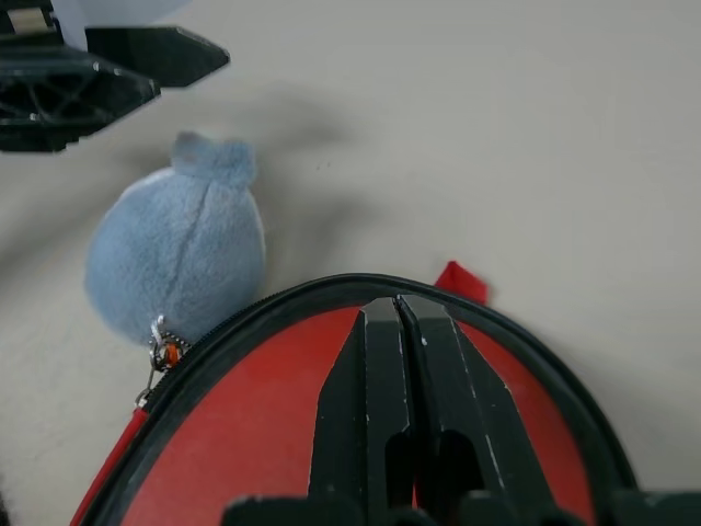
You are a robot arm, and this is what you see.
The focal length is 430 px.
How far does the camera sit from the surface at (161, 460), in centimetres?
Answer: Roughly 15.2 centimetres.
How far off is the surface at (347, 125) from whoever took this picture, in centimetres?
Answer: Roughly 28.1 centimetres.
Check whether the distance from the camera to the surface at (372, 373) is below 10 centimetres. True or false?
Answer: True.
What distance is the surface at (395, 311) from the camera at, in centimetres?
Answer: Roughly 8.5 centimetres.
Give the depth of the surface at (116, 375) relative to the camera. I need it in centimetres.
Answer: Roughly 20.2 centimetres.
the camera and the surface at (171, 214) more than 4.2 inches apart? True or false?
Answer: True.
